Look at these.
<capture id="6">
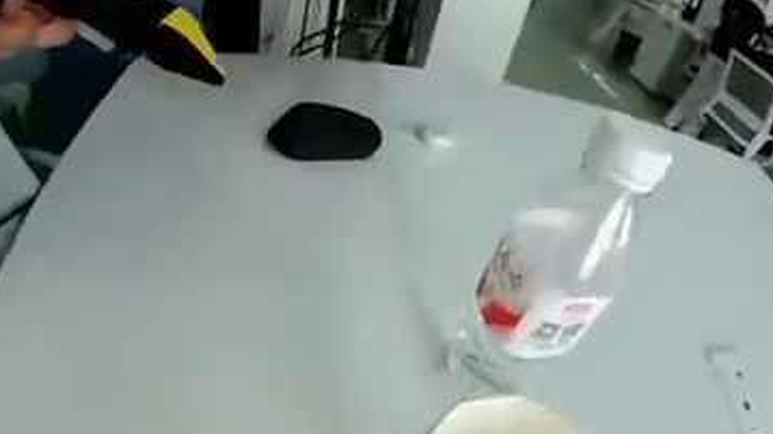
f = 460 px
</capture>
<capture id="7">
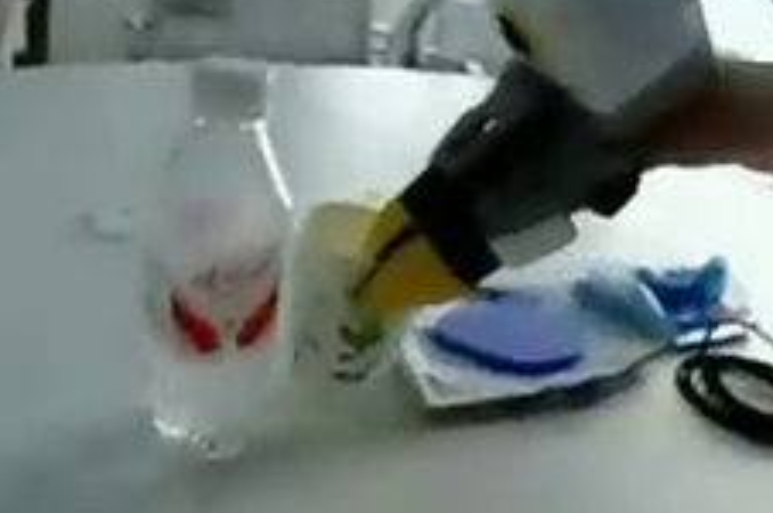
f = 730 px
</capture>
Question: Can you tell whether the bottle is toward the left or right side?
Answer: left

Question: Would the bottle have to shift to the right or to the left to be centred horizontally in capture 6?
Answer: left

